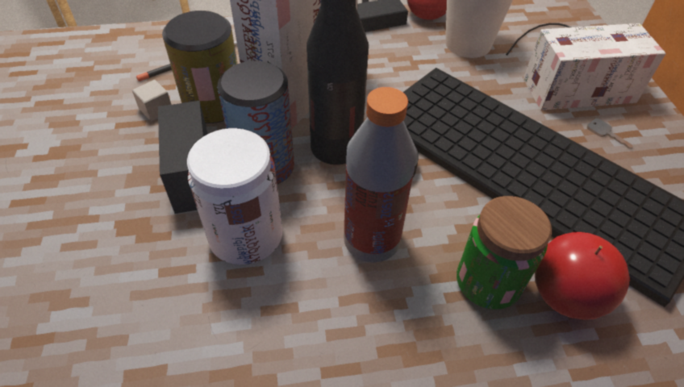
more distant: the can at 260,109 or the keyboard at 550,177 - the keyboard
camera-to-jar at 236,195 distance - 0.420m
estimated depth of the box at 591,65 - 0.604m
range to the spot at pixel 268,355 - 0.445m
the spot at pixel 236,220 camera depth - 0.440m
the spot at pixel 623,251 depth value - 0.498m
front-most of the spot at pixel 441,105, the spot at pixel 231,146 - the spot at pixel 231,146
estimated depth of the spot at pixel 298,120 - 0.627m
